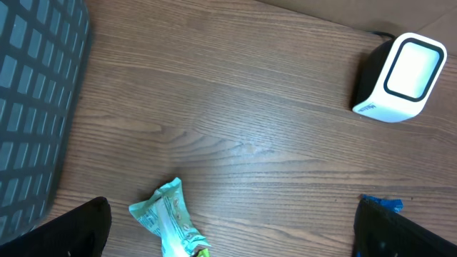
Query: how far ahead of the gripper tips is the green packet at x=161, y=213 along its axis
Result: About 159 mm along the axis.
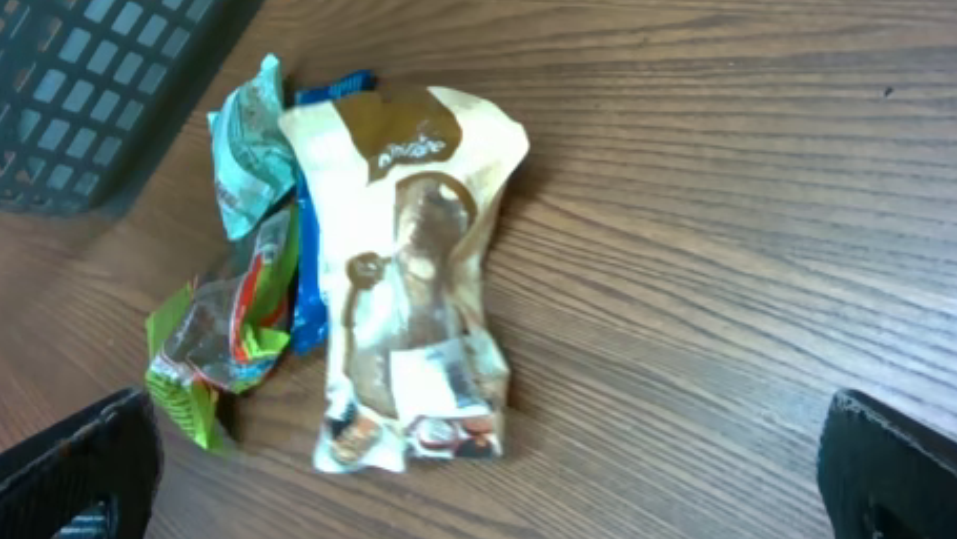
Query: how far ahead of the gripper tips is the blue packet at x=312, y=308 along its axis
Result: About 269 mm along the axis.
